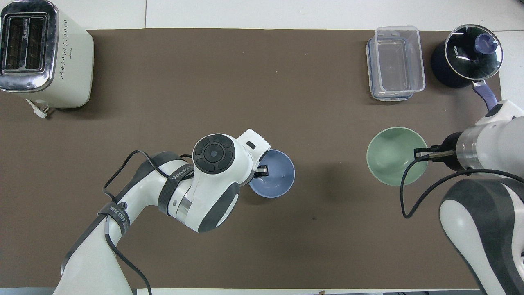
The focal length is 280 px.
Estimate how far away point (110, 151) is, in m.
0.851
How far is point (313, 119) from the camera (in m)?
0.870
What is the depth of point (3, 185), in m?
0.844
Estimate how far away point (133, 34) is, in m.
0.898
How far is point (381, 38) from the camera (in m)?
0.886
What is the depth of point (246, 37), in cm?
89.4
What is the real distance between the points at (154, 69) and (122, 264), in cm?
59.2
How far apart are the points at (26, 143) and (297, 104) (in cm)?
84.7
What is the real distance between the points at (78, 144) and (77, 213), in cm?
20.8
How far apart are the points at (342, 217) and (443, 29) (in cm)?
68.2
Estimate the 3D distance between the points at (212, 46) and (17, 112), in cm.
64.5
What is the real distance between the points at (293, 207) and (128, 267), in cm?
50.8
